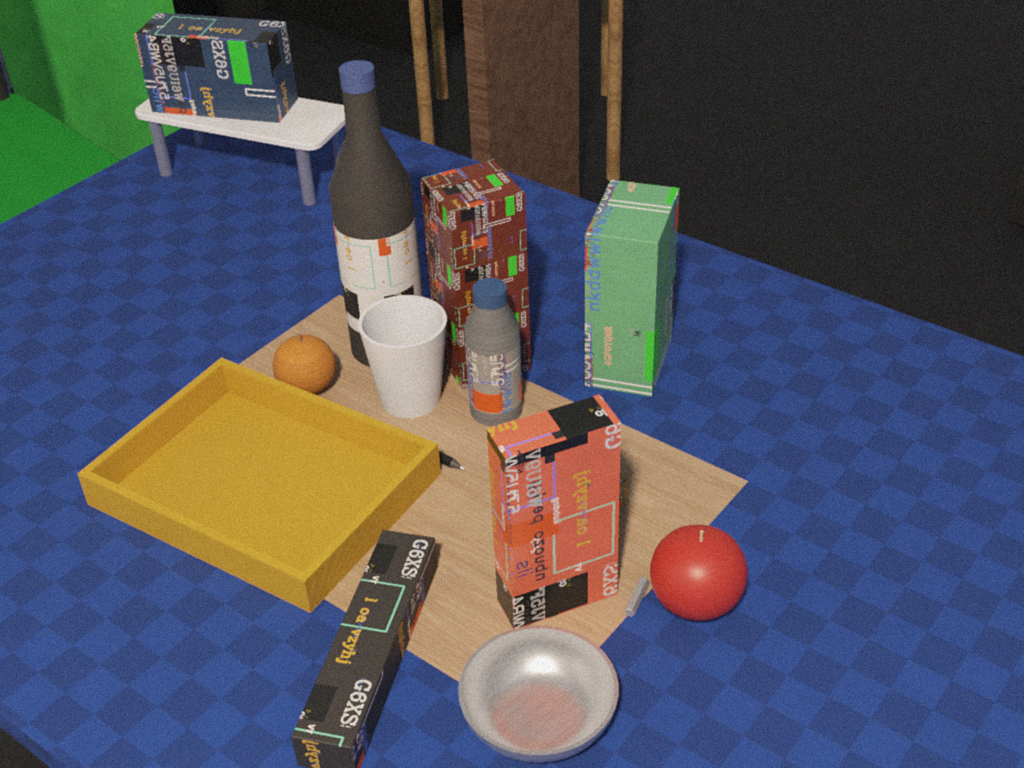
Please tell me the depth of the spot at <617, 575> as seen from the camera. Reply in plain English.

Seen from the camera, the spot at <617, 575> lies at a depth of 107.7 cm.

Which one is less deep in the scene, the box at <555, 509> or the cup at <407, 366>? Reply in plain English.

The nearer to the camera, of the box at <555, 509> and the cup at <407, 366>, is the box.

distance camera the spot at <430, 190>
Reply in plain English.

The depth of the spot at <430, 190> is 117.4 cm.

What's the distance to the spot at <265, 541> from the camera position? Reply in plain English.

The z-distance from the camera to the spot at <265, 541> is 111.7 cm.

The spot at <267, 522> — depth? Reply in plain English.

From where the picture was taken, the spot at <267, 522> is about 113.4 cm away.

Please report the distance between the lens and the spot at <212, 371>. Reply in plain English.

The spot at <212, 371> appears at a camera distance of 124.5 cm.

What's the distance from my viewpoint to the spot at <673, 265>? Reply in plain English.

The z-distance from the camera to the spot at <673, 265> is 125.2 cm.

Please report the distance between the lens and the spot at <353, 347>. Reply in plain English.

In camera coordinates, the spot at <353, 347> has a depth of 130.5 cm.

